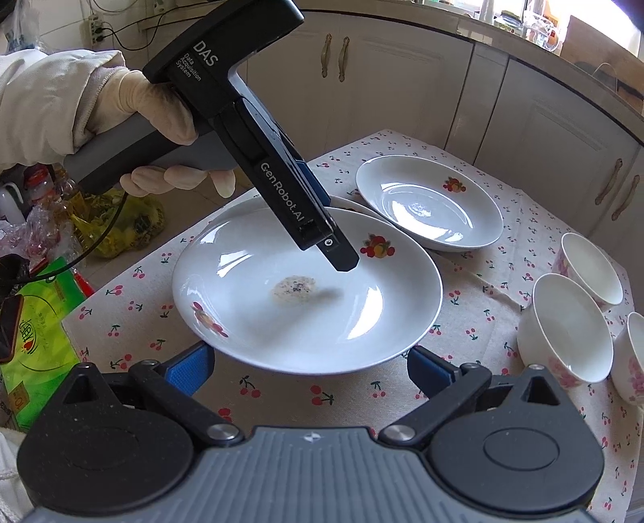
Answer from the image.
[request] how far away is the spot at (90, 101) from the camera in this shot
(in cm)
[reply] 12.7
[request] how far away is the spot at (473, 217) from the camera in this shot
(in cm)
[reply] 33.3
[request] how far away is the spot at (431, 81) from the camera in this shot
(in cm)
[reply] 59.2
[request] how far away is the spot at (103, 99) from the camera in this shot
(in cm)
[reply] 12.8
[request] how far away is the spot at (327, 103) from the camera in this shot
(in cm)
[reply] 81.5
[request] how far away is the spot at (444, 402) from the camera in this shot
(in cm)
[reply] 6.9
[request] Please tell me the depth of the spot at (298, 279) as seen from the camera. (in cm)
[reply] 18.8
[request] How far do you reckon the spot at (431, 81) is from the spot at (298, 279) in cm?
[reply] 70.5
